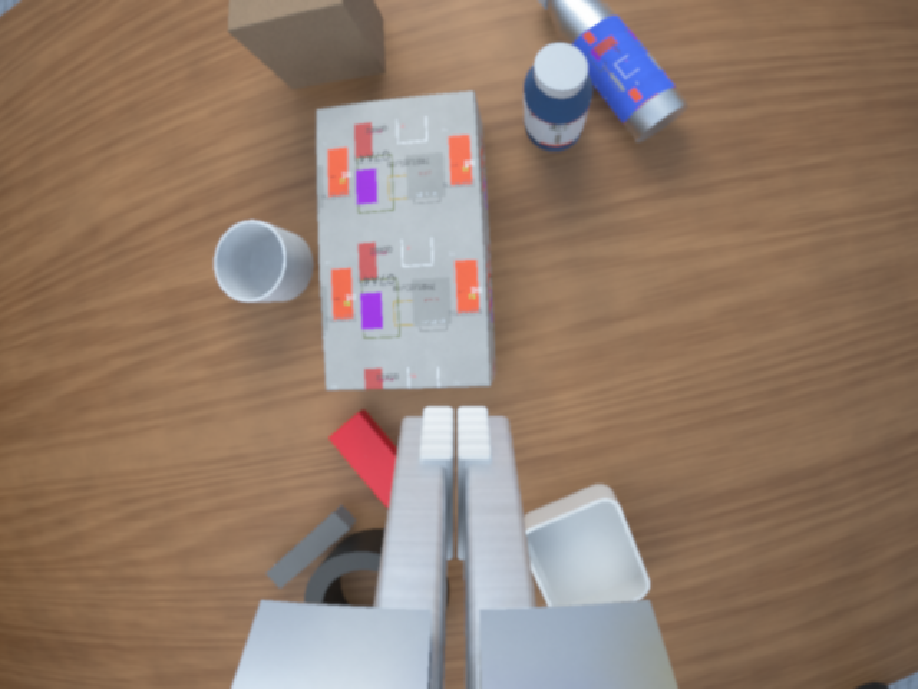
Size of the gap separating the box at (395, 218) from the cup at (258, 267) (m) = 0.029
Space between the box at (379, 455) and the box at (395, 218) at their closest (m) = 0.023
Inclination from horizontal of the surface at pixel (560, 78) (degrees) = 0
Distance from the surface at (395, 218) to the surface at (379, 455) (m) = 0.172
